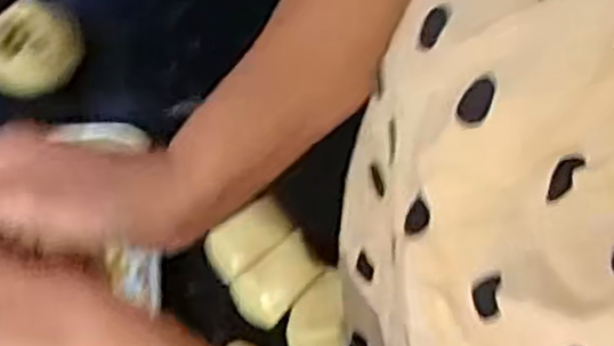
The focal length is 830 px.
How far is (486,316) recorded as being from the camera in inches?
11.60

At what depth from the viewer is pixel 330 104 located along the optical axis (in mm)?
408

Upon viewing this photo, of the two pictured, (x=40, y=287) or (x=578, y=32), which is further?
(x=40, y=287)

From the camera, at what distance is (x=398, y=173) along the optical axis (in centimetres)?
34.5

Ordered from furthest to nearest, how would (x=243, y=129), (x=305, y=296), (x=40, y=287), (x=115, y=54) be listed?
(x=115, y=54) > (x=305, y=296) > (x=243, y=129) > (x=40, y=287)

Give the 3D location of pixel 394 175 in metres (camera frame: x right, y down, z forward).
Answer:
(0.037, 0.001, 0.351)

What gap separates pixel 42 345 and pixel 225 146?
0.386 ft

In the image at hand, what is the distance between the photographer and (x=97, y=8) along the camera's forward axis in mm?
788

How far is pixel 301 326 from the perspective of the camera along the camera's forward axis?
65.9 cm

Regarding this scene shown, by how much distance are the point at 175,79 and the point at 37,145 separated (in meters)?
0.38

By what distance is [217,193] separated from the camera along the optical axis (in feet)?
1.28

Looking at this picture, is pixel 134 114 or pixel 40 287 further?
pixel 134 114

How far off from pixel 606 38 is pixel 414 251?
11.1 cm

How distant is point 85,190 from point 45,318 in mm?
57

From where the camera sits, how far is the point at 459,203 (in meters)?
0.31

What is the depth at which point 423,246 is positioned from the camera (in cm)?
31.9

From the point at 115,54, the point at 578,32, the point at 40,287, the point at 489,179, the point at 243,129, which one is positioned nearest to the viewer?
the point at 578,32

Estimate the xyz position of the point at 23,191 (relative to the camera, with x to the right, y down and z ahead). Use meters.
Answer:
(-0.122, 0.008, 0.367)

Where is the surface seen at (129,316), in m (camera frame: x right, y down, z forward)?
(-0.075, 0.061, 0.359)

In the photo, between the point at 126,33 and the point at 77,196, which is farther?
the point at 126,33

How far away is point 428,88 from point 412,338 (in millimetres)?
99

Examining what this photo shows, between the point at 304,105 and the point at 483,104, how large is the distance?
123 millimetres

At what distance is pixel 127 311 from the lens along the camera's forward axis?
0.36 metres
